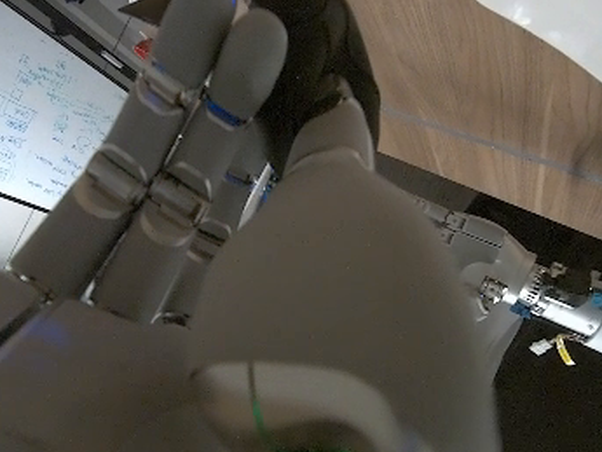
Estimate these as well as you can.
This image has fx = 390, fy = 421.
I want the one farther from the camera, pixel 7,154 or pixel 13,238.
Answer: pixel 13,238
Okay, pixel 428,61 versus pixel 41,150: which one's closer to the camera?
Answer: pixel 428,61
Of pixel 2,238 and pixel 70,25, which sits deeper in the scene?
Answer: pixel 2,238
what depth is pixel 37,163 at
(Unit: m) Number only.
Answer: 1.80
